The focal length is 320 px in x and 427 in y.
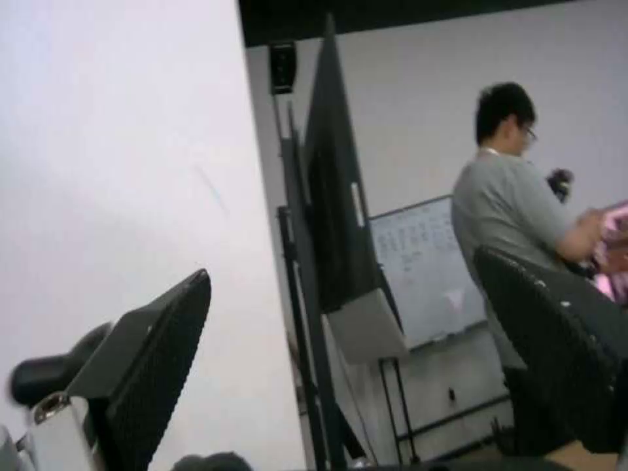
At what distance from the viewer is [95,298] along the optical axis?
706 millimetres

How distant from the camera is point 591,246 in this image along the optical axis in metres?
1.018

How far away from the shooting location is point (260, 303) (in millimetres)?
740

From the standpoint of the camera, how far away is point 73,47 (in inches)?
31.26

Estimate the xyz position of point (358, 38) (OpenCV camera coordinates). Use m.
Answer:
(0.528, -1.722, 3.653)

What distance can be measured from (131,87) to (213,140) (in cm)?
23.3

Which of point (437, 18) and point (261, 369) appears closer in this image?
point (261, 369)

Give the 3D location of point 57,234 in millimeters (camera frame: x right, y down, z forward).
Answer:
(-588, -6, 721)

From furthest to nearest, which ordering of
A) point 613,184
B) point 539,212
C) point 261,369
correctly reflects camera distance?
point 613,184, point 539,212, point 261,369

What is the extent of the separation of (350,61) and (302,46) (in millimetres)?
559

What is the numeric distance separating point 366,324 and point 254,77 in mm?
2490

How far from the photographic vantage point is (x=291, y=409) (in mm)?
709

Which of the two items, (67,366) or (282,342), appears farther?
(282,342)

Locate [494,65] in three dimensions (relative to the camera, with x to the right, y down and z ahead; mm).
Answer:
(2150, -1531, 3732)

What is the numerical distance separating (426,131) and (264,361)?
329.3cm

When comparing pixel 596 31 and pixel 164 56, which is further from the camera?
pixel 596 31

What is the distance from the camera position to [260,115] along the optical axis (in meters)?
3.343

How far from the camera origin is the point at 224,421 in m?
0.689

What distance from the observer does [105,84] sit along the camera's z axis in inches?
31.07

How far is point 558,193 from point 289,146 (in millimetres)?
1046

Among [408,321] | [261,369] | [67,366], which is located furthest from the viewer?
[408,321]

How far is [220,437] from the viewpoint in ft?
2.242

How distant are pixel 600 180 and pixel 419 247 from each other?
2460mm
